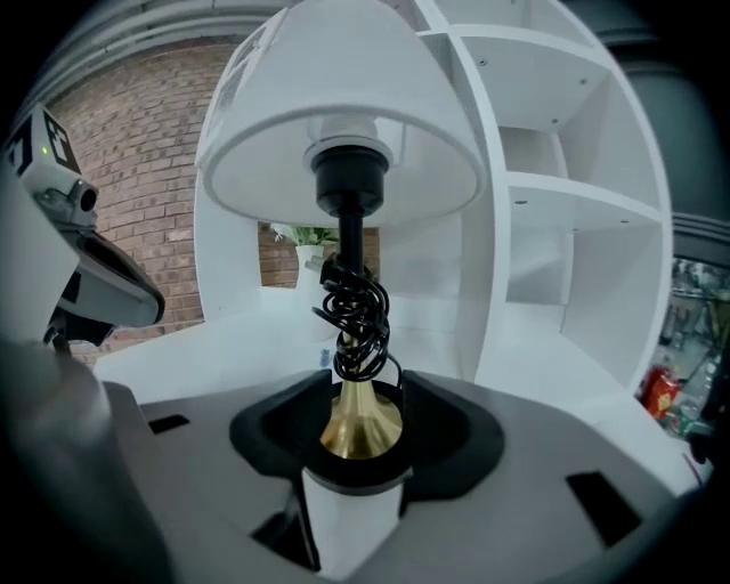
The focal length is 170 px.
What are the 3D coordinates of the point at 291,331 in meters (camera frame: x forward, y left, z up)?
(0.408, 0.186, -0.106)

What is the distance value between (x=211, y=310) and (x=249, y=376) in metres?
0.39

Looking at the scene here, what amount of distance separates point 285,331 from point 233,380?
0.19 m

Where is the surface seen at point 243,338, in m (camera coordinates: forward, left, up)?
(0.360, 0.296, -0.119)

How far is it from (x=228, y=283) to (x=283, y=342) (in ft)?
1.16

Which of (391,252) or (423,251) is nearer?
(423,251)

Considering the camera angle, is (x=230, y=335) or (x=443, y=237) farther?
(x=443, y=237)

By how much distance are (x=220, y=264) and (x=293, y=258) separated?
13.44 inches

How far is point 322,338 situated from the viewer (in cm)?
35.6

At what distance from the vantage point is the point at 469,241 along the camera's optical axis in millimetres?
248

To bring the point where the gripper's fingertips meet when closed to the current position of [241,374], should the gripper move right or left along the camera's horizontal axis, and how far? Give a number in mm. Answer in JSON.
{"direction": "left", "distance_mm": 198}

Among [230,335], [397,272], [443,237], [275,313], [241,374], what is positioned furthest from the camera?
[397,272]

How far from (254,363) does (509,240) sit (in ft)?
1.32

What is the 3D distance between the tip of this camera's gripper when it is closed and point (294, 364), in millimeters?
216

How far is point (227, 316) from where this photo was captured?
498 millimetres

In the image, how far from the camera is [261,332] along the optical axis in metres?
0.40

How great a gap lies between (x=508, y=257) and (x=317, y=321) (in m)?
0.33

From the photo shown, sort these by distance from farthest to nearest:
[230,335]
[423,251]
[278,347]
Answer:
[423,251]
[230,335]
[278,347]

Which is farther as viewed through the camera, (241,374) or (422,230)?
(422,230)

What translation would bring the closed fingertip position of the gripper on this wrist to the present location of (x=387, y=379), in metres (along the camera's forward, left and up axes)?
(0.132, -0.039, -0.081)

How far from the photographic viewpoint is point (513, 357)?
215 millimetres

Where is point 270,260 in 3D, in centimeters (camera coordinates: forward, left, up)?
(72.0, 42.8, 13.0)

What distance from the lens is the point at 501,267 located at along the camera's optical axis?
5.28 inches

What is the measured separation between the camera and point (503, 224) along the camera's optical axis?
0.13 meters

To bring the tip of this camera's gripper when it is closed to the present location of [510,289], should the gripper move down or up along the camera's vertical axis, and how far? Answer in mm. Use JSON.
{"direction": "up", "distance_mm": 54}

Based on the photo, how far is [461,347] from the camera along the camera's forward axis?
26.3 centimetres

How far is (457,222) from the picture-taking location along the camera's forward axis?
1.829ft
